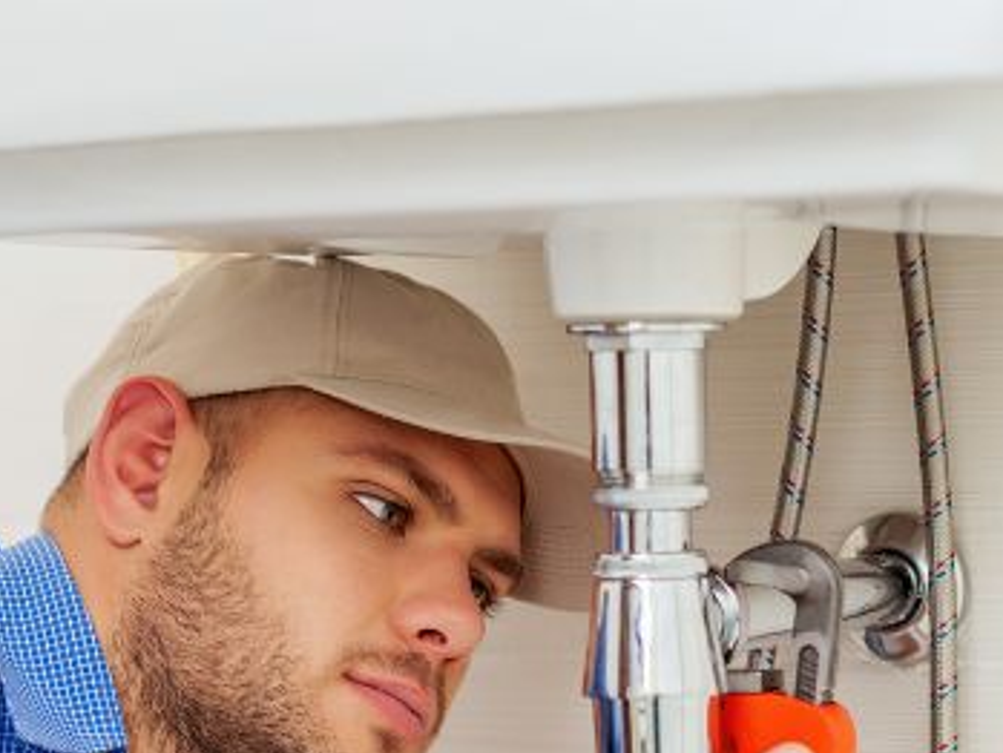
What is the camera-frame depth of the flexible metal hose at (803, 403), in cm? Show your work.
Edge pixels: (828, 228), (785, 541)
True size across the line of sight ~ 13.2 cm
Apparent size = sqrt((828 - 785)**2 + (541 - 228)**2) = 316 px
Focal length ~ 2650 px
Depth = focal length * true size / apparent size = 2650 * 13.2 / 316 = 110.7 cm
